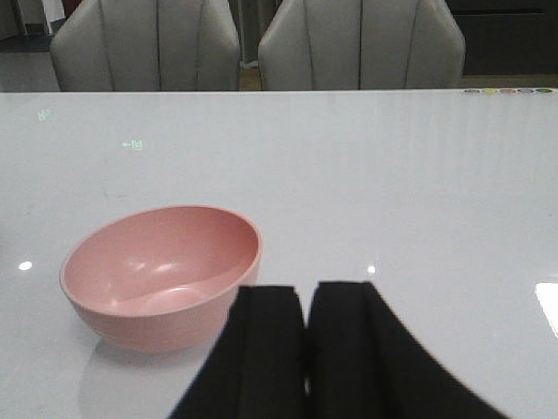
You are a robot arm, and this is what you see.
Q: How far is the bowl at column 163, row 271 beyond pixel column 171, row 408 as seen from the camera? Report lengths in inches.
A: 3.7 inches.
Q: What's the range from the camera to pixel column 408, row 383? Report lengths in inches.
A: 3.1 inches.
Q: is pixel column 43, row 334 further away than 7 inches from cam
True or false?
A: True.
Q: Depth reading at pixel column 381, row 29? Report lengths in inches.
A: 47.8 inches.
Q: At what distance from the camera does pixel column 227, row 257 appear? Report lengths in inches.
A: 16.6 inches.
Q: Is pixel column 197, row 360 nearer than 35 inches to the camera or not? True or false?
A: True.
Q: So how far away from us is pixel column 132, row 417 in this picture? Report lengths in inches.
A: 12.8 inches.
Q: If you stretched a string from pixel column 43, row 334 straight to the bowl at column 163, row 271, how long would it be? Report lengths in inches.
A: 3.7 inches.
